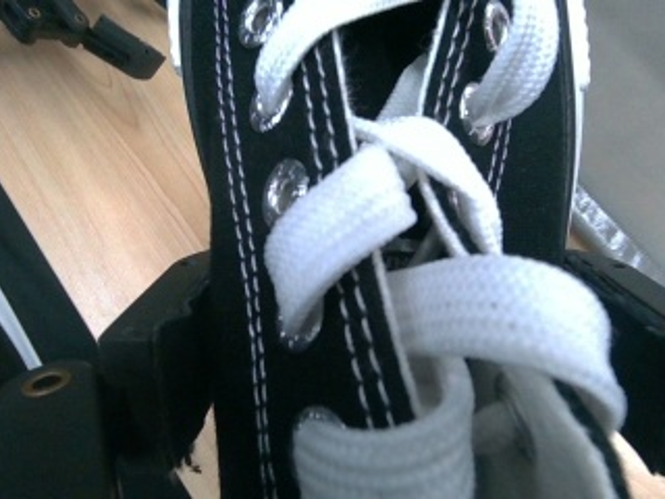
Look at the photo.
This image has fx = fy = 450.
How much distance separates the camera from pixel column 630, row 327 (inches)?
Roughly 2.8 in from the viewpoint.

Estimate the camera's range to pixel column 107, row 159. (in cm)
32.1 cm or so.

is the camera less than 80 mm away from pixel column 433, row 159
Yes

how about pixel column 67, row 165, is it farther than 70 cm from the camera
No

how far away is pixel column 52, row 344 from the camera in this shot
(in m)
It's 0.373 m away.

